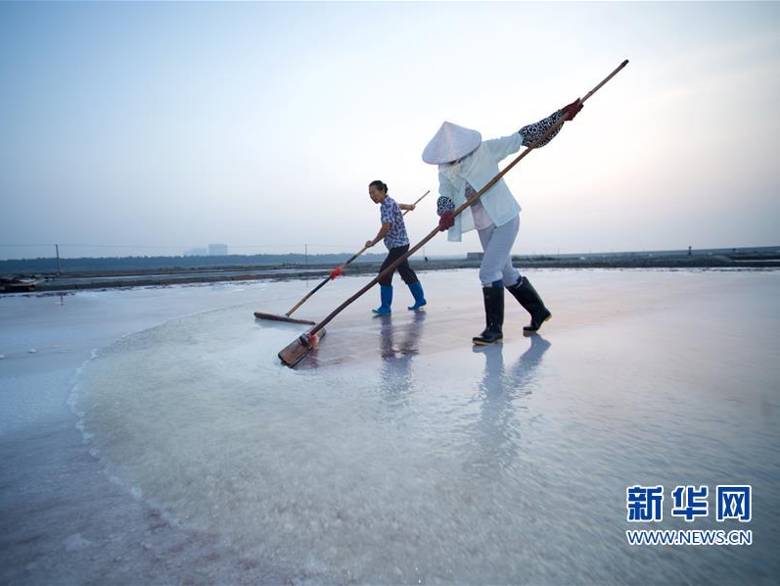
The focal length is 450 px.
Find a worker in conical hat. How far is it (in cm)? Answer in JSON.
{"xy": [488, 211], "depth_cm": 284.5}
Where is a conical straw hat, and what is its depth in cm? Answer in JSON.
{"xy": [450, 144], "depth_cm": 290.6}
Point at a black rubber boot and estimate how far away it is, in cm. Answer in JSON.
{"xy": [492, 316], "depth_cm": 278.6}
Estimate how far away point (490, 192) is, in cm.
286.7
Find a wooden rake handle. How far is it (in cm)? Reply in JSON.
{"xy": [455, 212], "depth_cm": 297.2}
